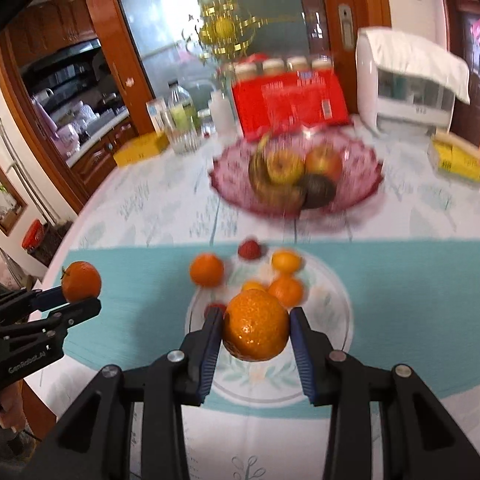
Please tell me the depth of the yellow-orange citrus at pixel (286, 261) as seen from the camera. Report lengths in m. The camera is 0.271 m from the yellow-orange citrus at pixel (286, 261).
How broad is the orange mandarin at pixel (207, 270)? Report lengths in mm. I'd put it at 46 mm.
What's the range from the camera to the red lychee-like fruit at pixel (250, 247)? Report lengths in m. It's roughly 0.291 m from the lens.
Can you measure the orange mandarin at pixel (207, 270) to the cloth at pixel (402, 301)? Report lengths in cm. About 25.0 cm.
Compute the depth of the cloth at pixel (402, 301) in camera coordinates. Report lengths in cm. It's roughly 23.4 cm from the lens.
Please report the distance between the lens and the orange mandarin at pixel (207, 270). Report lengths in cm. About 27.6 cm.
